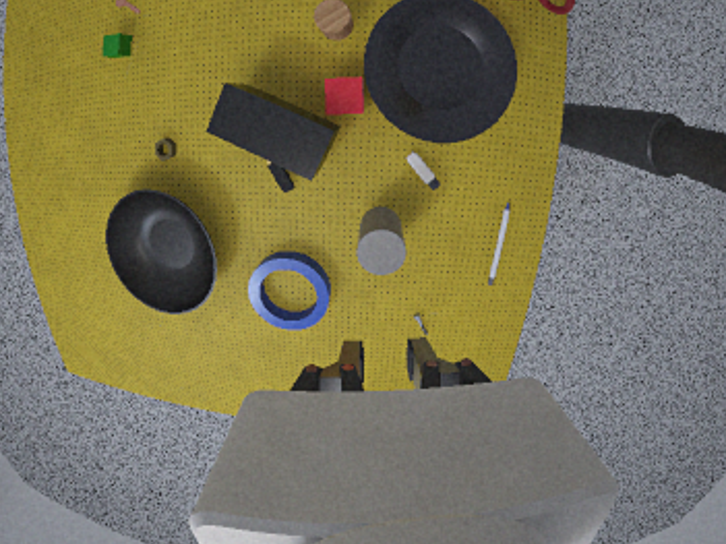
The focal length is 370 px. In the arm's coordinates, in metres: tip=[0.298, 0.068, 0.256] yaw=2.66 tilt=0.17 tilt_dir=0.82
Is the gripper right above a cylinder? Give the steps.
Cylinder: at (381, 240)
Going straight down, the gripper lands at: (380, 203)
Error right in the image ≈ 0.000 m
Error up in the image ≈ -0.016 m
Image right, in the arm's axes = (cos(yaw), sin(yaw)) = (cos(2.66), sin(2.66)) = (-0.886, 0.463)
Image up, in the arm's axes = (-sin(yaw), cos(yaw)) = (-0.463, -0.886)
Move = error right × image right + error up × image up = 0.000 × (-0.886, 0.463) + (-0.016) × (-0.463, -0.886) = (0.007, 0.014) m
Target = tip + move = (0.298, 0.068) + (0.007, 0.014) = (0.305, 0.082) m
Distance to move = √(0.007² + 0.014²) = 0.016 m
Lined up (within 0.02 m)? 0.016 < 0.02, so yes
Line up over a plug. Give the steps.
Plug: at (422, 170)
Going straight down, the gripper lands at: (380, 203)
Error right in the image ≈ 0.049 m
Error up in the image ≈ 0.040 m
Image right, in the arm's axes = (cos(yaw), sin(yaw)) = (cos(2.66), sin(2.66)) = (-0.886, 0.463)
Image up, in the arm's axes = (-sin(yaw), cos(yaw)) = (-0.463, -0.886)
Move = error right × image right + error up × image up = 0.049 × (-0.886, 0.463) + 0.040 × (-0.463, -0.886) = (-0.062, -0.013) m
Target = tip + move = (0.298, 0.068) + (-0.062, -0.013) = (0.236, 0.055) m
Distance to move = √((-0.062)² + (-0.013)²) = 0.063 m
Lined up before moving (within 0.02 m)? 0.063 ≥ 0.02, so no
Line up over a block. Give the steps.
Block: at (344, 96)
Going straight down, the gripper lands at: (380, 203)
Error right in the image ≈ -0.035 m
Error up in the image ≈ 0.126 m
Image right, in the arm's axes = (cos(yaw), sin(yaw)) = (cos(2.66), sin(2.66)) = (-0.886, 0.463)
Image up, in the arm's axes = (-sin(yaw), cos(yaw)) = (-0.463, -0.886)
Move = error right × image right + error up × image up = -0.035 × (-0.886, 0.463) + 0.126 × (-0.463, -0.886) = (-0.027, -0.128) m
Target = tip + move = (0.298, 0.068) + (-0.027, -0.128) = (0.271, -0.060) m
Distance to move = √((-0.027)² + (-0.128)²) = 0.131 m
Lined up before moving (within 0.02 m)? 0.131 ≥ 0.02, so no
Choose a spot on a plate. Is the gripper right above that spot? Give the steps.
Plate: at (441, 67)
Going straight down, the gripper lands at: (380, 203)
Error right in the image ≈ 0.071 m
Error up in the image ≈ 0.159 m
Image right, in the arm's axes = (cos(yaw), sin(yaw)) = (cos(2.66), sin(2.66)) = (-0.886, 0.463)
Image up, in the arm's axes = (-sin(yaw), cos(yaw)) = (-0.463, -0.886)
Move = error right × image right + error up × image up = 0.071 × (-0.886, 0.463) + 0.159 × (-0.463, -0.886) = (-0.137, -0.108) m
Target = tip + move = (0.298, 0.068) + (-0.137, -0.108) = (0.161, -0.040) m
Distance to move = √((-0.137)² + (-0.108)²) = 0.174 m
Lined up (within 0.02 m)? 0.174 ≥ 0.02, so no
